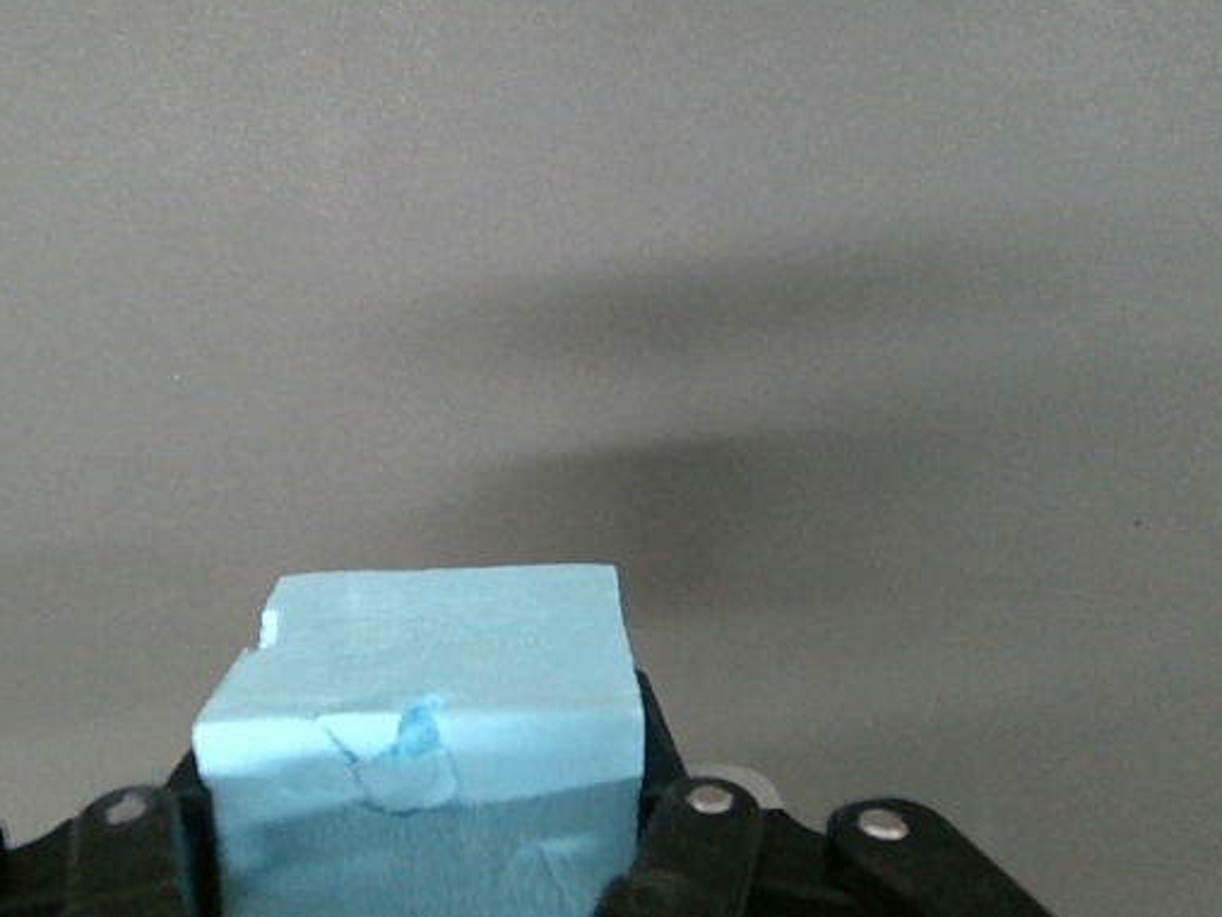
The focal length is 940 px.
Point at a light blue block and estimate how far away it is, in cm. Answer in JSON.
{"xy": [419, 754], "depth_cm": 11.9}
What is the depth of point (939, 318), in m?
0.327
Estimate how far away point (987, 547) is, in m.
0.348
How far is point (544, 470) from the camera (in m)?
0.340
